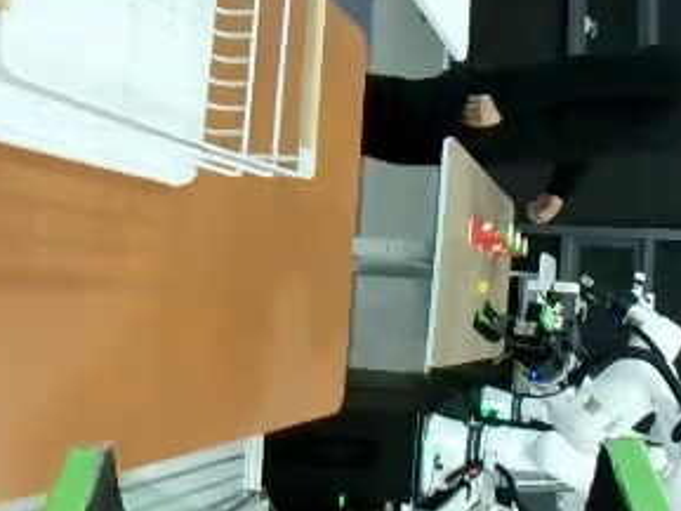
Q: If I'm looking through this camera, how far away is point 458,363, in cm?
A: 265.1 centimetres
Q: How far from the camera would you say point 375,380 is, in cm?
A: 251.3 centimetres
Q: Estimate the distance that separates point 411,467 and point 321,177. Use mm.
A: 1191 millimetres
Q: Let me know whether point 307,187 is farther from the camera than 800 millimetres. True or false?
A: true
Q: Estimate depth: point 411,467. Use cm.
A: 213.6 centimetres
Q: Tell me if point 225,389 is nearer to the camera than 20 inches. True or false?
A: false
